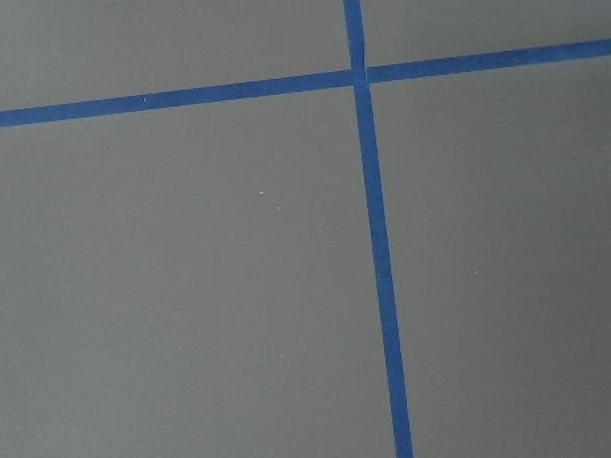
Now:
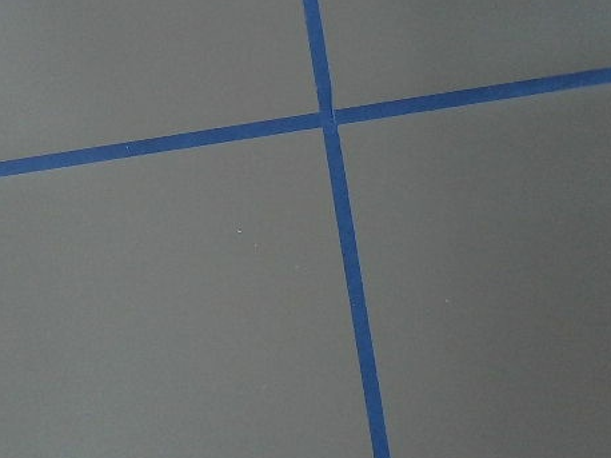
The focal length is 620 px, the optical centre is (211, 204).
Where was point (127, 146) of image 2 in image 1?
[145, 98]
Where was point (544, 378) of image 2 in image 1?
[574, 356]
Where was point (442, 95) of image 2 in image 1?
[481, 56]
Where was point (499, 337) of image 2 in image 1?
[529, 312]
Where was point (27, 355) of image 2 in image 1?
[33, 316]
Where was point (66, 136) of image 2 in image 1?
[80, 86]
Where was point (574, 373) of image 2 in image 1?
[604, 351]
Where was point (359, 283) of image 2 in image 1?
[385, 251]
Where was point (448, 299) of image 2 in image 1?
[478, 271]
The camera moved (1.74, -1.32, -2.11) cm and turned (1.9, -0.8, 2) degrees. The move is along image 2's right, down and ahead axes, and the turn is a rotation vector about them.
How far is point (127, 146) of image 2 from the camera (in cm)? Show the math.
In image 1: (145, 98)
Lens distortion: small
Without the rotation = (145, 98) rotated by (-1.9, 0.8, -2) degrees = (151, 121)
Disparity in y = 121 - 146 = -25 px
Pixels from centre = 121 - 204 = -83 px
Depth = (focal length * move down - pixels from centre * move ahead) / disparity = (620 * (-1.32) - (-83) * (-2.11)) / (-25) = (-818.4 - 175.13) / (-25) = -993.53 / (-25) = 39.7 cm
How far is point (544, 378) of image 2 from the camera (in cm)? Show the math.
In image 1: (574, 356)
Lens distortion: small
Without the rotation = (574, 356) rotated by (-1.9, 0.8, -2) degrees = (594, 366)
Disparity in x = 594 - 544 = 50 px
Pixels from centre = 594 - 211 = 383 px
Depth = (focal length * move right - pixels from centre * move ahead) / disparity = (620 * 1.74 - 383 * (-2.11)) / 50 = (1078.8 - (-808.13)) / 50 = 1886.93 / 50 = 37.7 cm
